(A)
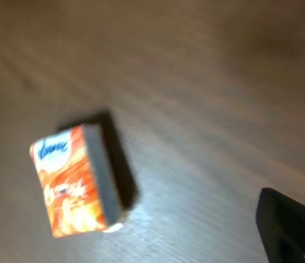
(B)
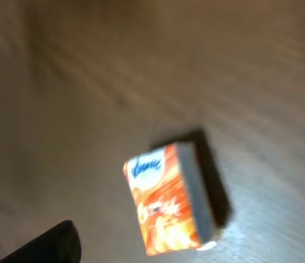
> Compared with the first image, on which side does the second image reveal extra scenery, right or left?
left
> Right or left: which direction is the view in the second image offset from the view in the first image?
left
